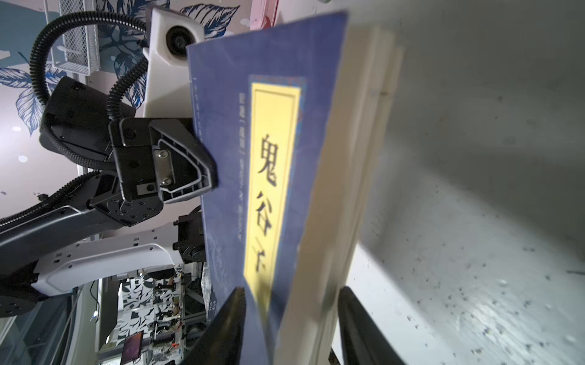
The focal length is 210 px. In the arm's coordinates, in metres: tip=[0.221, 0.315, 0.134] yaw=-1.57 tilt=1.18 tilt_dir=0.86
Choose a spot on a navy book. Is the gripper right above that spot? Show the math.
Navy book: pixel (265, 75)
Going straight down, the gripper lands at: (289, 296)
Offset right in the picture ≈ 0.031 m (measured in the arm's xy plane; from this camera angle, the point appears left of the landing spot)
Offset up in the picture ≈ 0.078 m
Picture right, in the arm's axes = (cos(yaw), sin(yaw)) = (cos(-1.57), sin(-1.57)) = (0.001, -1.000)
Picture up, in the arm's axes = (-sin(yaw), cos(yaw)) = (1.000, 0.001)
Move = offset right × picture right + offset up × picture up = 0.031 × (0.001, -1.000) + 0.078 × (1.000, 0.001) = (0.078, -0.031) m
Goal = tip + move = (0.221, 0.315) + (0.078, -0.031) = (0.299, 0.284) m
Distance to move = √(0.078² + (-0.031)²) = 0.084 m
Lined up (within 0.02 m)? 0.084 ≥ 0.02, so no
